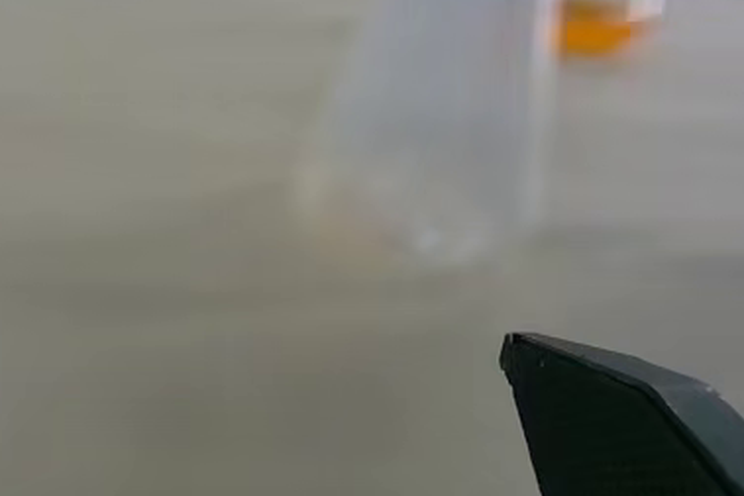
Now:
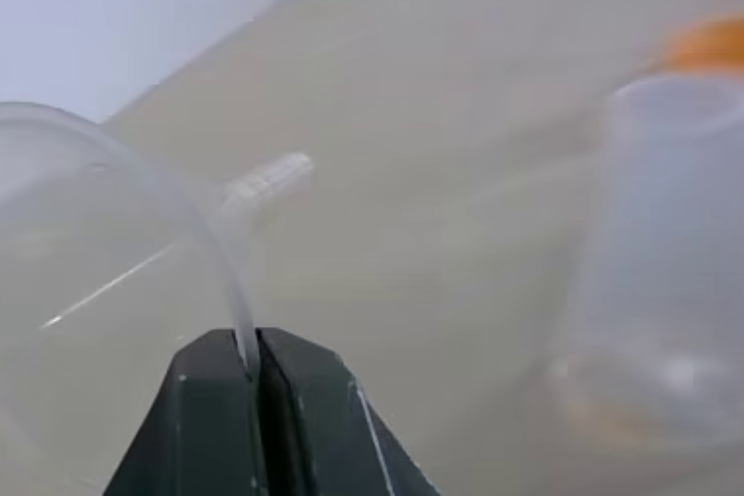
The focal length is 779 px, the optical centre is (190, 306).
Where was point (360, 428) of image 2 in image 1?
on the gripper
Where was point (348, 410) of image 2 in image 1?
on the gripper
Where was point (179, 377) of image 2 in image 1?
on the gripper
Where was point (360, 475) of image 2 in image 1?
on the gripper
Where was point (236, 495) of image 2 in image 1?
on the gripper
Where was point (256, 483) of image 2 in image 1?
on the gripper
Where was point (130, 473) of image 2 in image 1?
on the gripper
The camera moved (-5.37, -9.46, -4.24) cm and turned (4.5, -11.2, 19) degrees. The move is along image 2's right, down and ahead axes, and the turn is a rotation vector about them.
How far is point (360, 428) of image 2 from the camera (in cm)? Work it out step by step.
Same point in image 1: it moves with the camera, so can't triangulate
Depth by eye ~ 7.1 cm
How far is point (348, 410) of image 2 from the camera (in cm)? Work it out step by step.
Same point in image 1: it moves with the camera, so can't triangulate
Depth by eye ~ 7.3 cm
